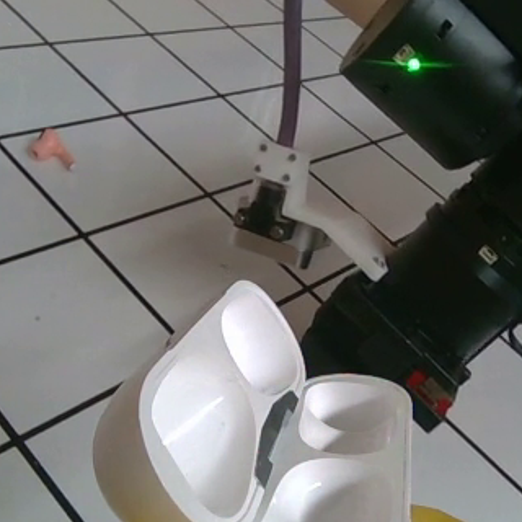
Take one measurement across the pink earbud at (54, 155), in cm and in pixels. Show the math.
True size ~ 2.7 cm
Endpoints: (36, 137), (67, 168)
Size in pixels = sqrt((67 - 36)**2 + (168 - 137)**2) = 44 px
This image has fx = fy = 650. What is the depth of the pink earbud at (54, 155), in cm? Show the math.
Depth = focal length * true size / size in pixels = 650 * 2.7 / 44 = 39.9 cm
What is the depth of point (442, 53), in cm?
21.6
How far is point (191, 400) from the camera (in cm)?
8.4
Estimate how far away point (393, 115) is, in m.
0.234
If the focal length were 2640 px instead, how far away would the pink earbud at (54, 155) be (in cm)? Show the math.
Depth = focal length * true size / size in pixels = 2640 * 2.7 / 44 = 162.0 cm
